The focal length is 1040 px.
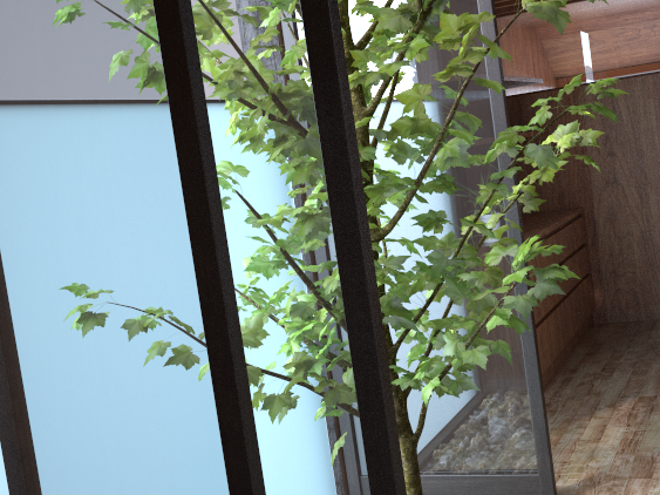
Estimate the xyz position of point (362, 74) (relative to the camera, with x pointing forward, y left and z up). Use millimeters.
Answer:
(2716, -85, 450)

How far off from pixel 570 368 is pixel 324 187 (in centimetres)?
430

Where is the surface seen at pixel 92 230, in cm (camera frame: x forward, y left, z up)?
(174, 40, 3)

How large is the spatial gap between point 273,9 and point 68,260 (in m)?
0.55

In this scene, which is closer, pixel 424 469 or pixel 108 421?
pixel 108 421

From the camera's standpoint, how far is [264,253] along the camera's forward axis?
168 centimetres

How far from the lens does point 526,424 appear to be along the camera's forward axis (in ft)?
12.0

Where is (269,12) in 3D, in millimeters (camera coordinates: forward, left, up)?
(1619, 95, 366)

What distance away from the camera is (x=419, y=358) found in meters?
2.51

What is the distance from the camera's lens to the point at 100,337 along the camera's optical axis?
176 centimetres

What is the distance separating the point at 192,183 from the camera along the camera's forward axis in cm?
164

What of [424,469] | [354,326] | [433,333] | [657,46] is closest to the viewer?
[354,326]

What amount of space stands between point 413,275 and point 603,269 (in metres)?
4.41

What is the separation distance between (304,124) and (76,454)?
0.71 metres

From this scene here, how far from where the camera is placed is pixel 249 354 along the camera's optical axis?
5.62 feet

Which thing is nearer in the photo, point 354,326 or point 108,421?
point 354,326

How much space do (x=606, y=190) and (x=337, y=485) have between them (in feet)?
17.6

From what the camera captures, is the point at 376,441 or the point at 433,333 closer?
the point at 376,441

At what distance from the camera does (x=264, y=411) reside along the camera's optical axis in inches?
67.5

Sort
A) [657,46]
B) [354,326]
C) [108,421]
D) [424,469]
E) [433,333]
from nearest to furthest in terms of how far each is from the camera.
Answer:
[354,326] < [108,421] < [433,333] < [424,469] < [657,46]

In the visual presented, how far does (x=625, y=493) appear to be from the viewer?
3.65 meters

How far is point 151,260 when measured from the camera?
5.59ft

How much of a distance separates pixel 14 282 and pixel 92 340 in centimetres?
18
